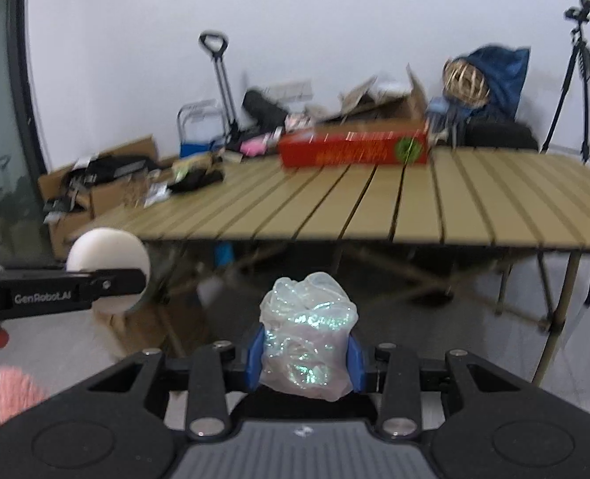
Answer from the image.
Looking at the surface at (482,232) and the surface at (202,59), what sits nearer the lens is the surface at (482,232).
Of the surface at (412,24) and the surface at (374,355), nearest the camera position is the surface at (374,355).
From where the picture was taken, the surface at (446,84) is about 1075 millimetres away.
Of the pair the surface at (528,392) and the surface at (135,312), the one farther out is the surface at (135,312).
